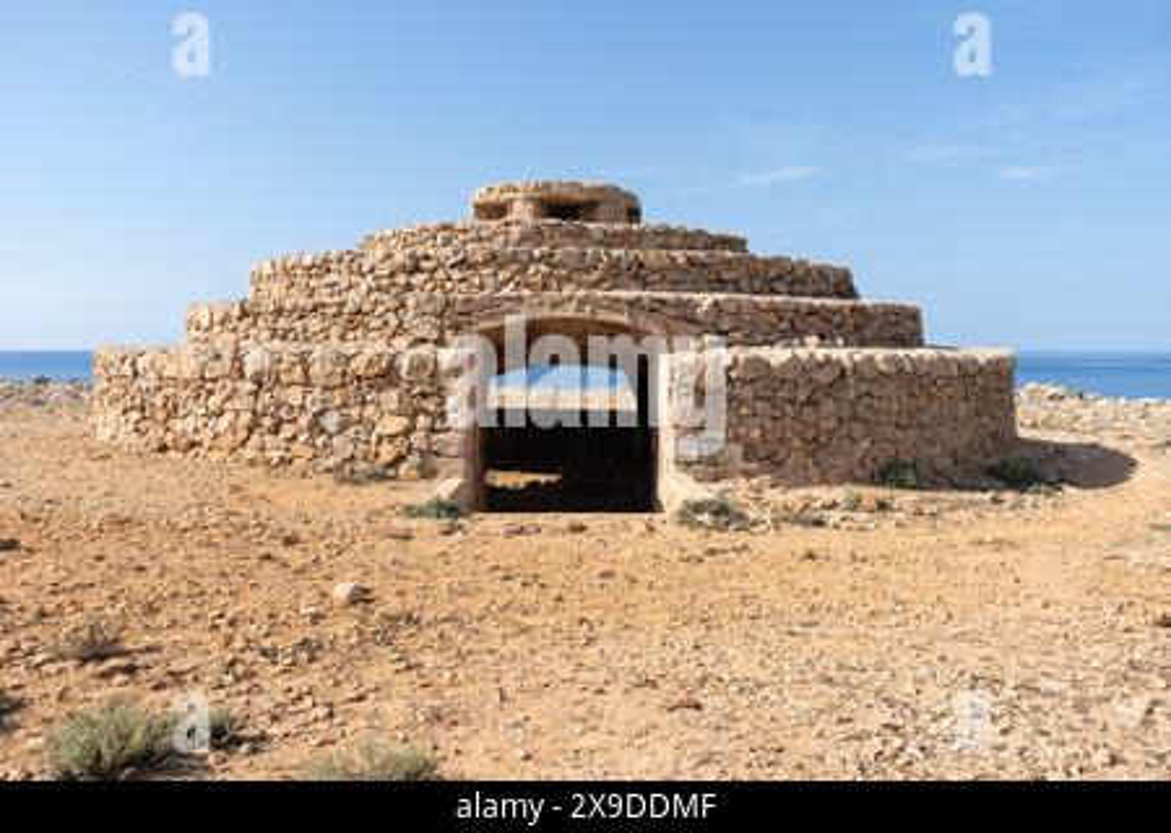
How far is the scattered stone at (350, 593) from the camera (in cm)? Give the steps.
Edge pixels: (329, 593), (371, 593)
Real size ≈ 26.4 cm
Size in pixels = 371 - 329 = 42 px
Focal length ≈ 910 px
Distance from the camera = focal length × real size / size in pixels = 910 × 26.4 / 42 = 572.0 cm
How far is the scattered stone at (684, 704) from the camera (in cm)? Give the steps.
Edge pixels: (666, 707), (703, 706)
Real size ≈ 16.9 cm
Size in pixels = √((703 - 666)² + (707 - 706)²) = 37 px
Distance from the camera = focal length × real size / size in pixels = 910 × 16.9 / 37 = 415.6 cm
